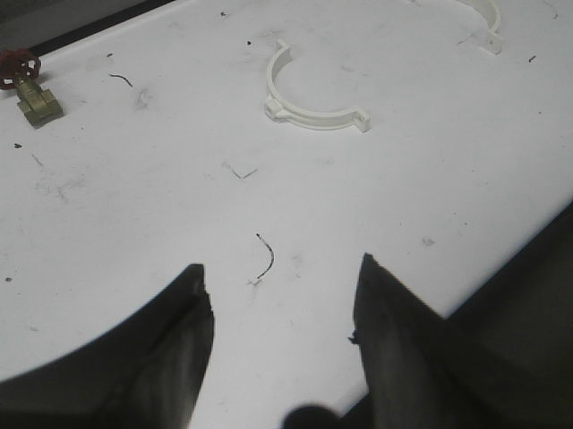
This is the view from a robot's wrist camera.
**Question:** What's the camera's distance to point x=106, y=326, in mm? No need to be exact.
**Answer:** 343 mm.

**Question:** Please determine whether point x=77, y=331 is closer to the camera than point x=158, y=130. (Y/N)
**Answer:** Y.

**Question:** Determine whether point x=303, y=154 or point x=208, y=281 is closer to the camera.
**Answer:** Point x=208, y=281.

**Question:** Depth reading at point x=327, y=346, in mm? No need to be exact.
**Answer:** 337 mm.

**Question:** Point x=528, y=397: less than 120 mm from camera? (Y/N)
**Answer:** Y.

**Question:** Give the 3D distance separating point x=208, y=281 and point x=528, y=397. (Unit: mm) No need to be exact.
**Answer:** 320 mm.

